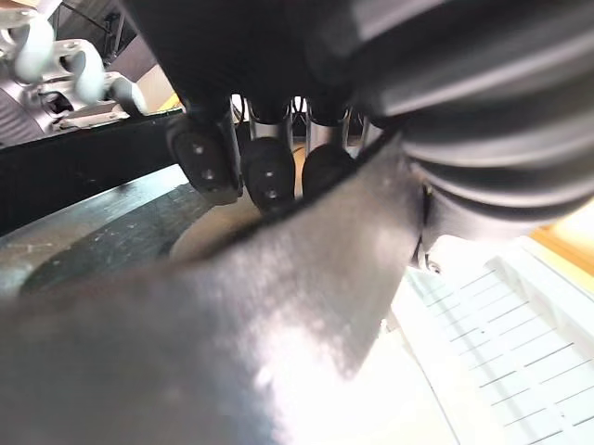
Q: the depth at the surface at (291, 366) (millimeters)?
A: Around 63 mm.
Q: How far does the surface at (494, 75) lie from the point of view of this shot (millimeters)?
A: It's about 44 mm away.
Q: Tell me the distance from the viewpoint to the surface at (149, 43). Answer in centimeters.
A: The surface at (149, 43) sits about 6.0 cm away.
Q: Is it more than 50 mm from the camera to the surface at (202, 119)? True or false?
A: True
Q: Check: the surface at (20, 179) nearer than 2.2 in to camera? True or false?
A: False
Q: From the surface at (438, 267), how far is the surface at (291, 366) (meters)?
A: Looks like 0.071 m.
